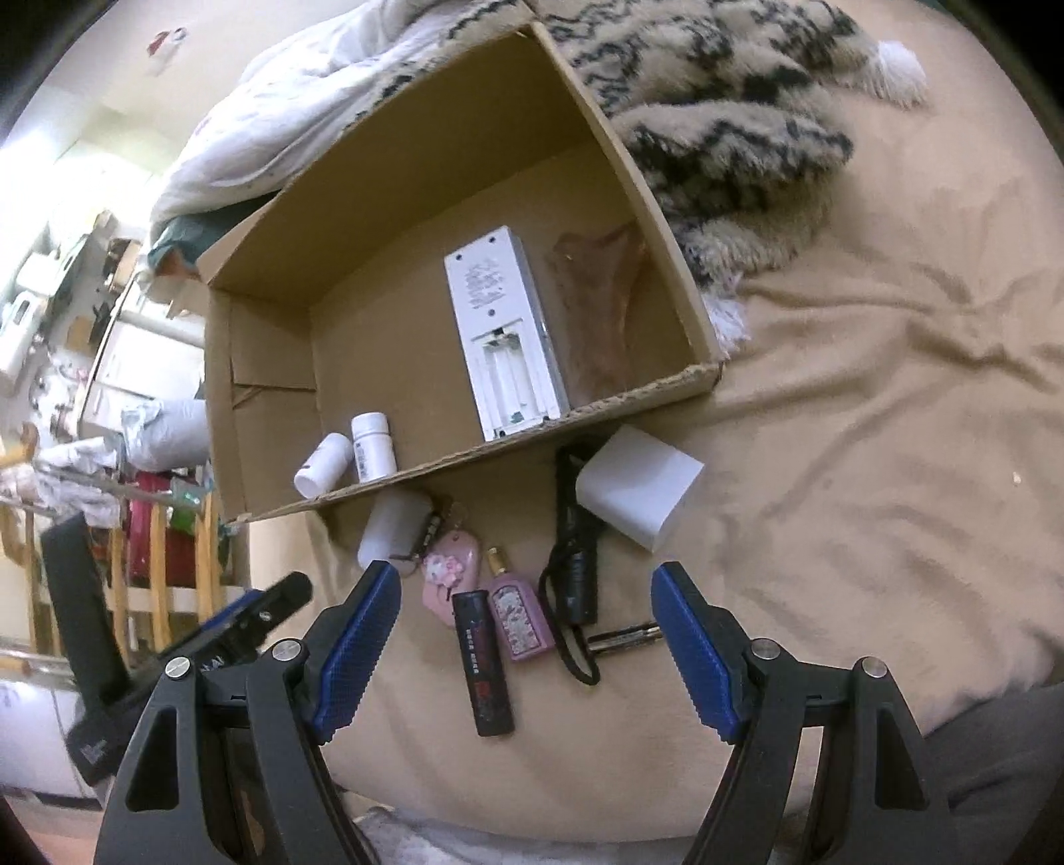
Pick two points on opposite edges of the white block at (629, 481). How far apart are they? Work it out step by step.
Real size ≈ 4.1 cm
Edges: (589, 461), (676, 506)
Size in the image = √((676 − 589)² + (506 − 461)²) = 98 px
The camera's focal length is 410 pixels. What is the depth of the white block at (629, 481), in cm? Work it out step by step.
Distance = focal length × real size / size in the image = 410 × 4.1 / 98 = 17.2 cm
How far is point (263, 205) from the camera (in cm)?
49.1
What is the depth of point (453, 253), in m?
0.244
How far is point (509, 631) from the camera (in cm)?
19.2
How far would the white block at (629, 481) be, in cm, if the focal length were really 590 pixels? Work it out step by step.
Distance = focal length × real size / size in the image = 590 × 4.1 / 98 = 24.7 cm
